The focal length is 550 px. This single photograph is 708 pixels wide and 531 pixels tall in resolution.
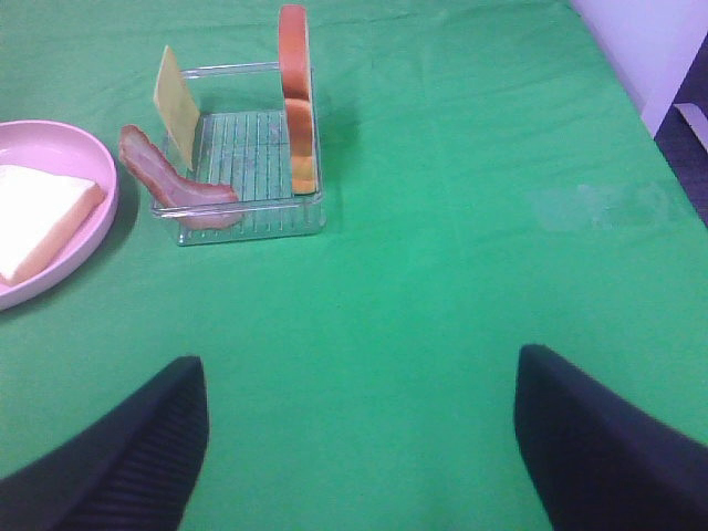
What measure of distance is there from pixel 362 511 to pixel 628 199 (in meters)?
0.336

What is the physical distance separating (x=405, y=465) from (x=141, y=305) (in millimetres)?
226

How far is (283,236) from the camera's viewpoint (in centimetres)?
46.0

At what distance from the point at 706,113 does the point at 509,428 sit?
1.486 meters

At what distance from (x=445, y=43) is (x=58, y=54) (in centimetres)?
44.5

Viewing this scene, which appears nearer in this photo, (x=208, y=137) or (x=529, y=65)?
(x=208, y=137)

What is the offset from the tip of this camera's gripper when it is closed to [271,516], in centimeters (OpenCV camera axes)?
(-4.8, 12.7, 20.5)

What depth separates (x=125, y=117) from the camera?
0.566m

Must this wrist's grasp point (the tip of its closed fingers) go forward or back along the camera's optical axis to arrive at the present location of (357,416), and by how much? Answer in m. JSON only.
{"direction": "forward", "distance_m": 0.241}

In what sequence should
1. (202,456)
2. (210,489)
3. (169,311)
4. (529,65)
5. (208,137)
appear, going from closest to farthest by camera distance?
(202,456) → (210,489) → (169,311) → (208,137) → (529,65)

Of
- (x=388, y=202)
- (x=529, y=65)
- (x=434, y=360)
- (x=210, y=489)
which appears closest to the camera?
(x=210, y=489)

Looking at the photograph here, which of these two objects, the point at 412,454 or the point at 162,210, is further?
the point at 162,210

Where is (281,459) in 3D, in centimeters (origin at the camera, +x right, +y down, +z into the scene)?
(-4.5, 13.3, 34.5)

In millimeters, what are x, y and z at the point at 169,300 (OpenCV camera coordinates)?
(-140, 42, 423)

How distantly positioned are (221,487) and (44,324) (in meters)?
0.188

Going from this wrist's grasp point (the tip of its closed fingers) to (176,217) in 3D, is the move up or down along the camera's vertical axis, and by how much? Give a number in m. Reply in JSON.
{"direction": "up", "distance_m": 0.054}

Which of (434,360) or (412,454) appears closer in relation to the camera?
(412,454)

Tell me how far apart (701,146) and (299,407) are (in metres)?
1.486

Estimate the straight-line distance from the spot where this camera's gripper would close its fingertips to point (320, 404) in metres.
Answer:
0.259

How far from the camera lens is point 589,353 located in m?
0.385

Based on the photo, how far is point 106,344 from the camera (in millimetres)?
400

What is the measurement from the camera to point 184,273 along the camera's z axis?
0.438 meters

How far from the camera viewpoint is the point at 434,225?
464mm

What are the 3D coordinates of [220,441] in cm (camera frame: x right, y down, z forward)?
(-8.5, 12.5, 35.3)

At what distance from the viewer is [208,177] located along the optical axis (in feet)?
1.665

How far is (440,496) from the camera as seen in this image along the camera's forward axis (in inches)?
12.95

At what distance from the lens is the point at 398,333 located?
399 millimetres
